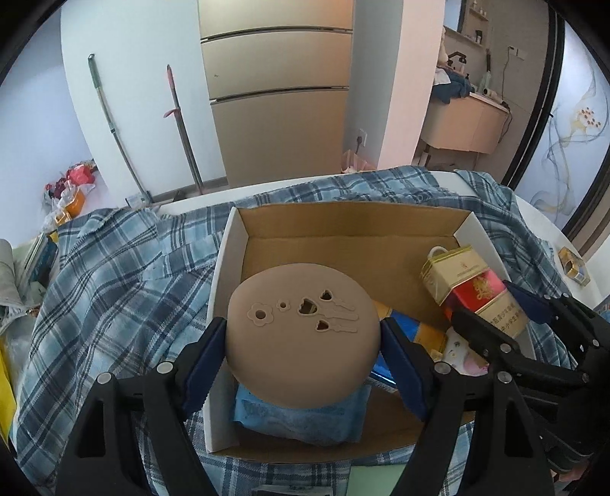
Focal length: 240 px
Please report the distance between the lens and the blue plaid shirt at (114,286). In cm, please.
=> 16.4 cm.
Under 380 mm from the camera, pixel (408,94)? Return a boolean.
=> False
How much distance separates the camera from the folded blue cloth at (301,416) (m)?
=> 0.109 m.
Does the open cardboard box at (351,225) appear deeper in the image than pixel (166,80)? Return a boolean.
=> False
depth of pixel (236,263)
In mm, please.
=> 179 mm.
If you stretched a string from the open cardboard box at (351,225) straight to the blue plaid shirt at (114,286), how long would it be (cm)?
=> 23.0 cm.
